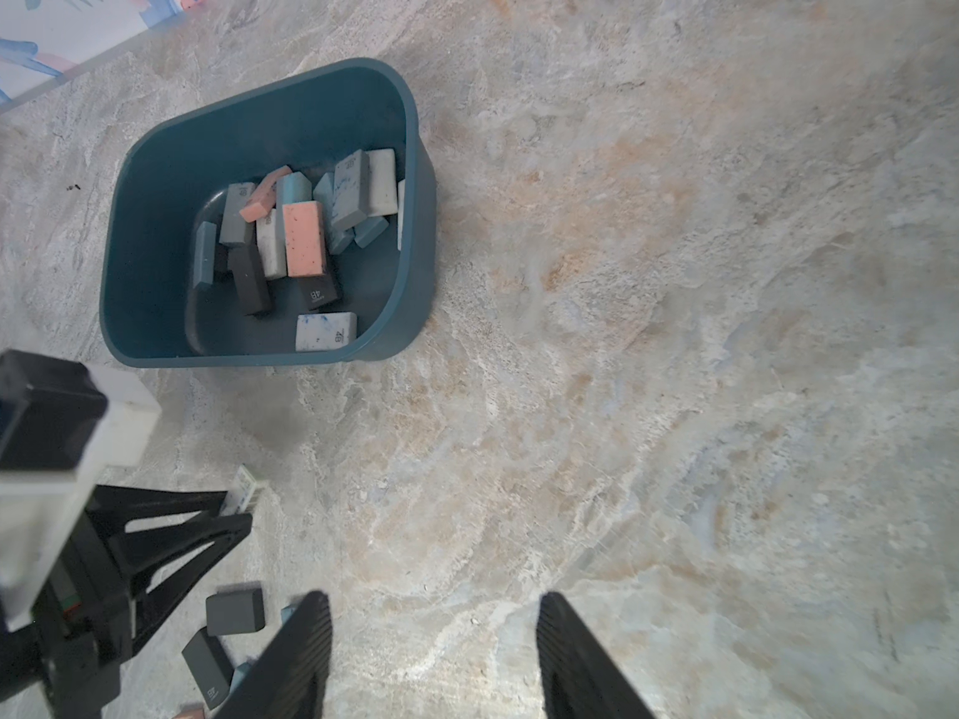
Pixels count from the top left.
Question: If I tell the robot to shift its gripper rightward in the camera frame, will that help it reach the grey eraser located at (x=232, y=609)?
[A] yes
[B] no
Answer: B

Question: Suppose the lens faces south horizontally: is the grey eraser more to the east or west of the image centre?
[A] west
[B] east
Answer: B

